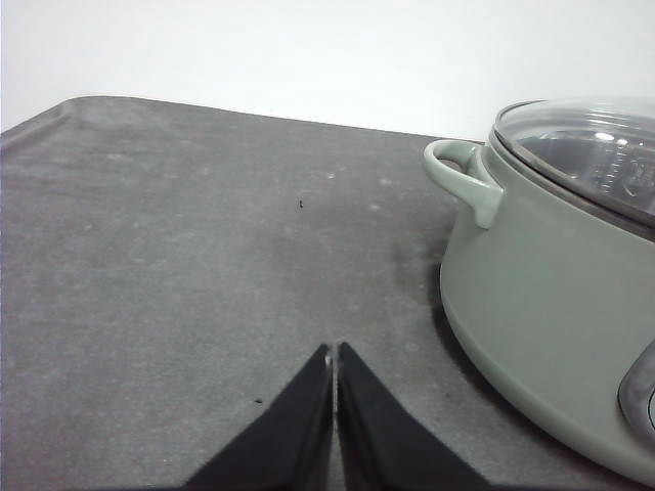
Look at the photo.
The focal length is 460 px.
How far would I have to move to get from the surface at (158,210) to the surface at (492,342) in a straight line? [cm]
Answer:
31.8
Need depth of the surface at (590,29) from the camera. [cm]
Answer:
66.6
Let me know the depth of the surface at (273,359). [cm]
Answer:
29.0
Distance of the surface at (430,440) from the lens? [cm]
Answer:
7.9
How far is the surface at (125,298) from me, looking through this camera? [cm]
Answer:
32.1
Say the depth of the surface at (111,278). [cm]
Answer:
33.7
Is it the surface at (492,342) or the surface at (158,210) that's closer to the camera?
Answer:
surface at (492,342)
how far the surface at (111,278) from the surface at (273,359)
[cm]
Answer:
14.0
